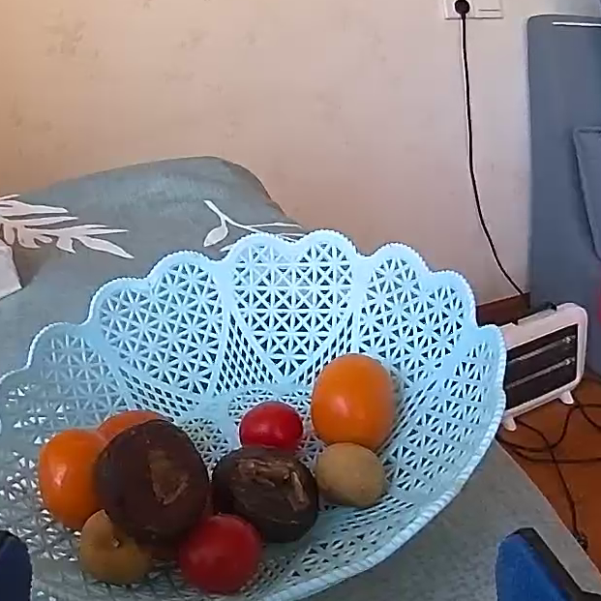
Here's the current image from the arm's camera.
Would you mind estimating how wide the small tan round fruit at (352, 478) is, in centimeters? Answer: 2.6cm.
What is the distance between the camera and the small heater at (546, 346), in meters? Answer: 1.249m.
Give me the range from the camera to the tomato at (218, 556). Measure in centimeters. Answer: 19.0cm.
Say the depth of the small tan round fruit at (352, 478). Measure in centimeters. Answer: 21.9cm.
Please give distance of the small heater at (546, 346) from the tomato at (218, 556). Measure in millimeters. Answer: 1261mm.
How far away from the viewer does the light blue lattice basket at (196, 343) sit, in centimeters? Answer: 31.7cm.
